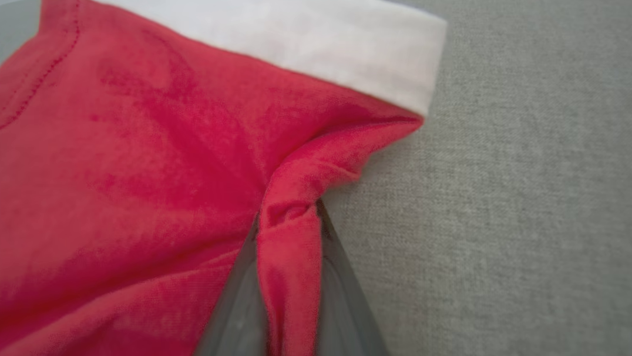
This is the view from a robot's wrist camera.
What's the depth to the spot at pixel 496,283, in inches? 3.3 in.
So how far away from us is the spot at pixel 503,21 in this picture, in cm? 15.4 cm.
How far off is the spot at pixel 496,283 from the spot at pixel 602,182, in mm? 54 mm.
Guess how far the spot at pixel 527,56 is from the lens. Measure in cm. 13.6 cm.
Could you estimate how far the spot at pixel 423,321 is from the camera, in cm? 8.1 cm.
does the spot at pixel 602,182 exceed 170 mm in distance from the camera No.
